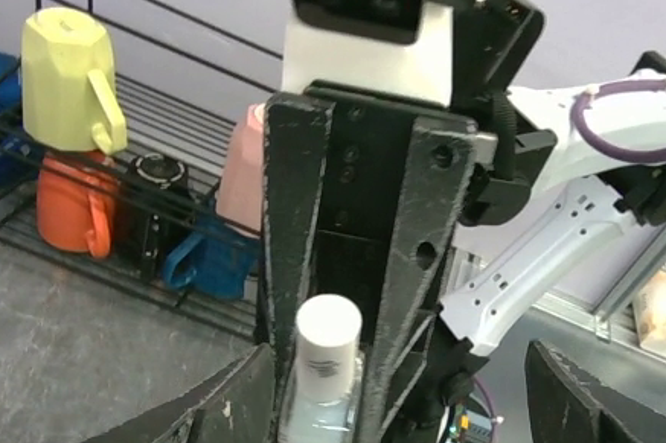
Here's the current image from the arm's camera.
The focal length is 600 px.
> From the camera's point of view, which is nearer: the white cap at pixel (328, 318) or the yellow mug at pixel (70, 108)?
the white cap
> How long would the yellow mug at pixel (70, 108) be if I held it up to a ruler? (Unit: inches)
4.9 in
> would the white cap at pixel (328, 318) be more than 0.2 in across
yes
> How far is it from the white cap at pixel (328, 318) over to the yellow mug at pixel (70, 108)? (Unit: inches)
20.5 in
